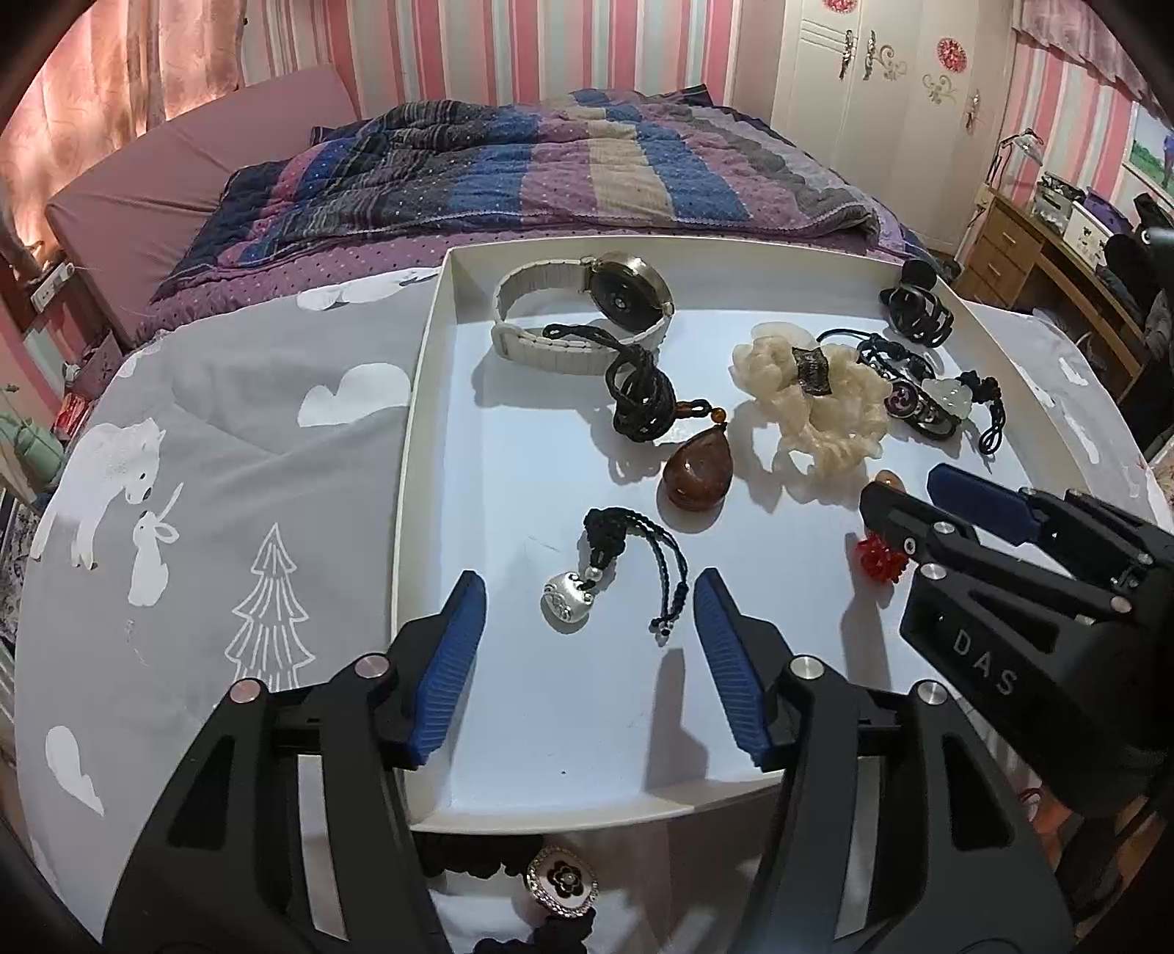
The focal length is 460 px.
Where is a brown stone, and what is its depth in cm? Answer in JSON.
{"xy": [698, 475], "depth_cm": 15.5}
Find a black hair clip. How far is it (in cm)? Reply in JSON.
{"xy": [919, 316], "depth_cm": 21.7}
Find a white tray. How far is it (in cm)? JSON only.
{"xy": [593, 726], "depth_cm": 11.7}
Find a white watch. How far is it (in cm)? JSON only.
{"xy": [625, 286], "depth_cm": 18.8}
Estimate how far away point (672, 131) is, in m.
1.219
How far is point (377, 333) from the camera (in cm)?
21.4
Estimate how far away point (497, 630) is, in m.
0.134
